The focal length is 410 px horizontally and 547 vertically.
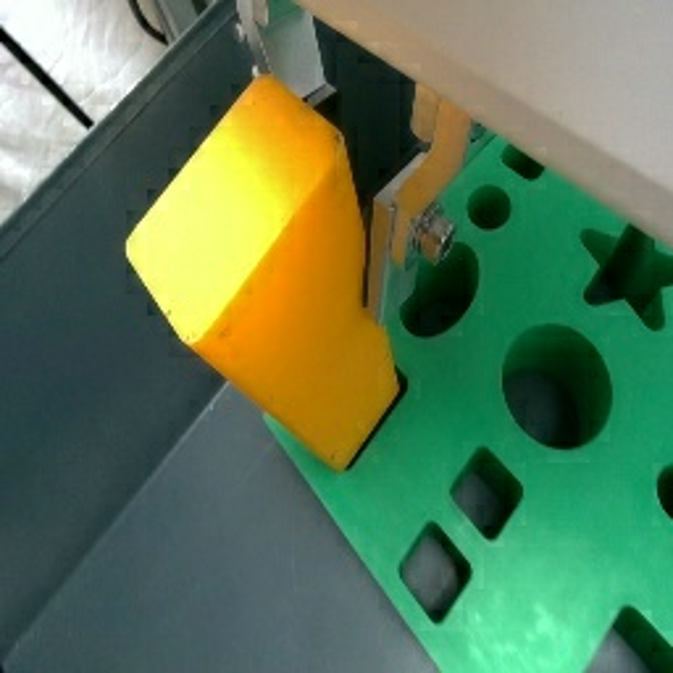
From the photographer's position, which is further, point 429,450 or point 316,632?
point 316,632

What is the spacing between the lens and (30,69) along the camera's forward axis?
22.6 centimetres

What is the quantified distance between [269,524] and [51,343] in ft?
0.515

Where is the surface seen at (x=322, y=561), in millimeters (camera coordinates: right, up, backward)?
(-4, -107, -261)

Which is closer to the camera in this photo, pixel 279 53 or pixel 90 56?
pixel 279 53

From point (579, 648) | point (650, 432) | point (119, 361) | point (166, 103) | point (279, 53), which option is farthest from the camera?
point (119, 361)

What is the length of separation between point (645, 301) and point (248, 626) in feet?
0.957

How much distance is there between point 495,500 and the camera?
0.812 feet

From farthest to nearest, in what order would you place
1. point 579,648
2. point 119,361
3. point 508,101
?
point 119,361
point 579,648
point 508,101

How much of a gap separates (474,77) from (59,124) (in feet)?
0.998

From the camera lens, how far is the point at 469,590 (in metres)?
0.195

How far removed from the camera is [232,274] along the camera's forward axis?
4.23 inches

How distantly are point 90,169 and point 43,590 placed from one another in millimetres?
225

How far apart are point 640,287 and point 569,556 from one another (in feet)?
0.458

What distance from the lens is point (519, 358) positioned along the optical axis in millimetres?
252

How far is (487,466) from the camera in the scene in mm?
231

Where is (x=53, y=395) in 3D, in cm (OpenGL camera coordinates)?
(-16.7, -2.7, -24.7)

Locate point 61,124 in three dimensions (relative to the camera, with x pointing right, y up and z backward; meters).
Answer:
(-0.182, 0.109, -0.277)

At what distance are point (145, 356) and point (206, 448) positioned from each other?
6.7 cm

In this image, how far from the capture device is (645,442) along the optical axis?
0.650 ft

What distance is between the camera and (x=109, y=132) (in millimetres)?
218

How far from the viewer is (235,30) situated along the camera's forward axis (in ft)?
0.775

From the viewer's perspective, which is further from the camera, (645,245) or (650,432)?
(645,245)
